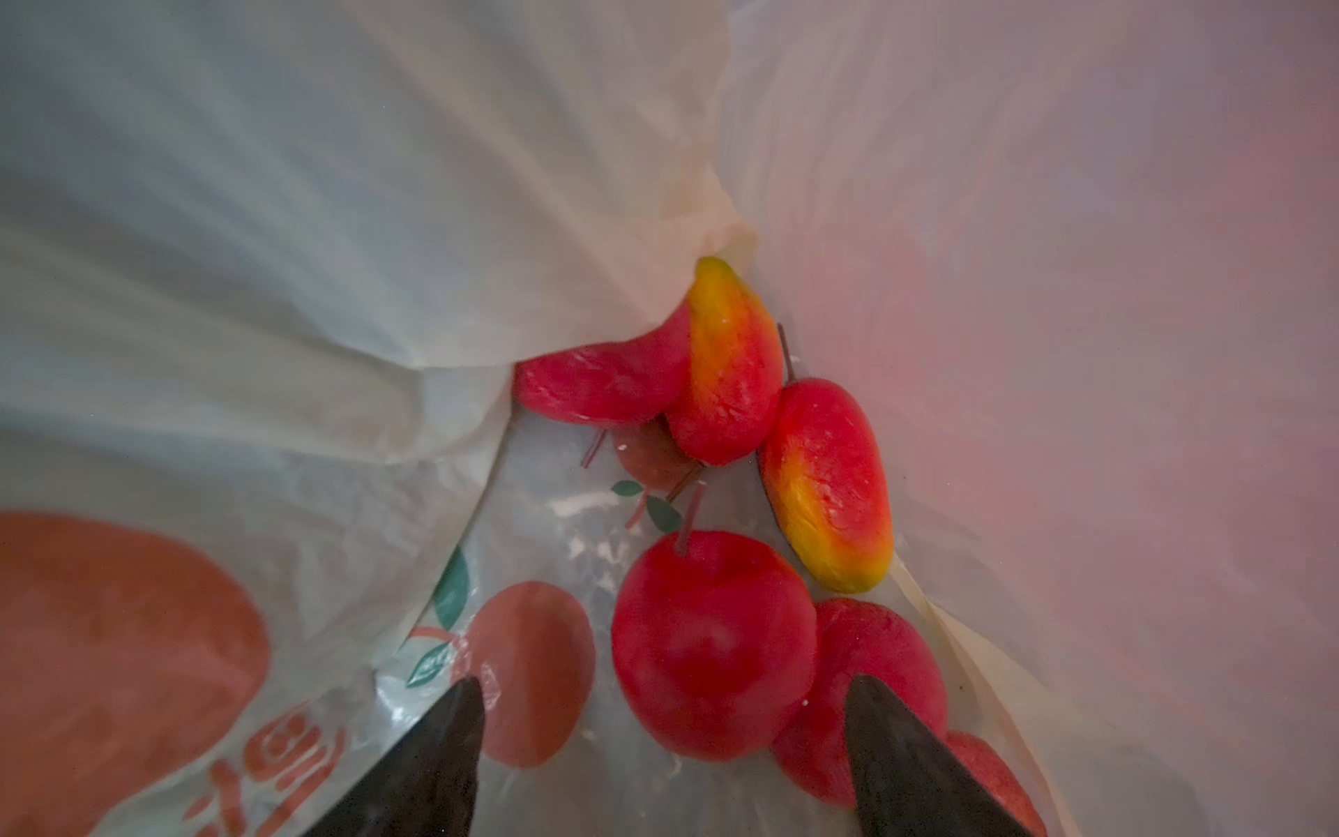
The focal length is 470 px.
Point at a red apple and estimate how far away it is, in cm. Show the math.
Location: (713, 612)
Edge pixels: (612, 646), (816, 646)
Apparent size = 816 - 612 = 204 px
Actual size: about 6.0 cm
Depth = focal length * actual size / apparent size = 470 * 6.0 / 204 = 13.8 cm
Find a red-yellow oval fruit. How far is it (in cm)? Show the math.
Location: (825, 480)
Edge pixels: (771, 501), (884, 473)
Apparent size = sqrt((884 - 771)^2 + (501 - 473)^2) = 116 px
Actual size: about 4.6 cm
Depth = focal length * actual size / apparent size = 470 * 4.6 / 116 = 18.6 cm
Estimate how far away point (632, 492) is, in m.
0.17
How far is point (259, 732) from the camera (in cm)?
11.0
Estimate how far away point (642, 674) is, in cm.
13.2
